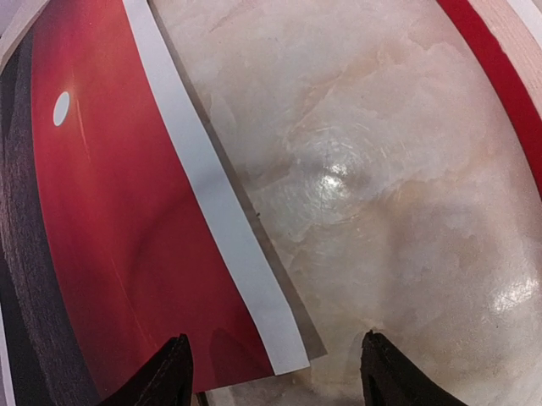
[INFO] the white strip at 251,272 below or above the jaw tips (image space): Above
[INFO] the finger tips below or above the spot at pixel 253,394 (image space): Above
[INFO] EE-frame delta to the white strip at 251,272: Left 0.9 cm; up 1.6 cm; forward 2.4 cm
